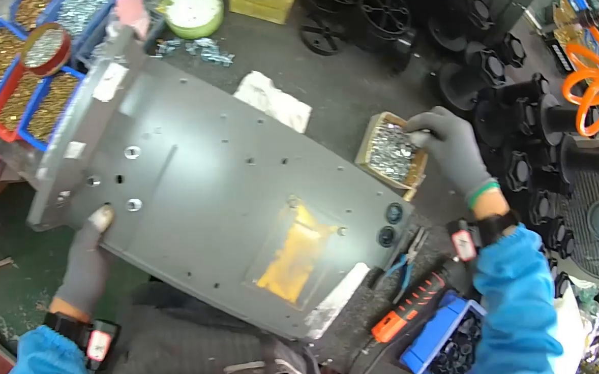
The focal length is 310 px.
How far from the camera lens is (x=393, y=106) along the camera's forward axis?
587 millimetres

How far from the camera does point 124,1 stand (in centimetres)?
40.1

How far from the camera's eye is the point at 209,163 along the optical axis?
0.36 m

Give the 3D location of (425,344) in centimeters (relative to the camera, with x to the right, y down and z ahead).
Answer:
(28.3, 32.7, 56.8)

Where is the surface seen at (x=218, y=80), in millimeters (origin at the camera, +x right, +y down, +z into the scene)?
(-134, -186, 503)

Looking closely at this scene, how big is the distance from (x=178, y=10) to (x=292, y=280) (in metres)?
0.49

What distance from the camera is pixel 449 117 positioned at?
0.39 meters

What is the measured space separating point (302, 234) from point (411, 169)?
0.946 ft

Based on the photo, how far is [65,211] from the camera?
1.028 feet

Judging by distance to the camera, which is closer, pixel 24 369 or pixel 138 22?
pixel 24 369

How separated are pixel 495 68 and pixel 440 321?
1.676ft

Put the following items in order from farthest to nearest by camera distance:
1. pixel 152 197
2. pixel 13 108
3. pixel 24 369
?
pixel 13 108 > pixel 152 197 > pixel 24 369

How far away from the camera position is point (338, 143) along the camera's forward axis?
55.4cm

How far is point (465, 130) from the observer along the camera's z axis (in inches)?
15.10

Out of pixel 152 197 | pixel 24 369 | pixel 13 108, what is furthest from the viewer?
pixel 13 108

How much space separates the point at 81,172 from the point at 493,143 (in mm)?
743

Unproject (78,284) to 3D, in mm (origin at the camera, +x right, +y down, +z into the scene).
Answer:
(-261, 114, 289)

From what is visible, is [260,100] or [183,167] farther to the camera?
[260,100]

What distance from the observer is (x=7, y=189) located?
2.670 ft

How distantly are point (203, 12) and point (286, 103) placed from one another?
0.738ft

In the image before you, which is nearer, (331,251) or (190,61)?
(331,251)

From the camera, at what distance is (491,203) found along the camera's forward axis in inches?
13.65

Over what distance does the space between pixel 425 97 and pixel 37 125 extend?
755 millimetres
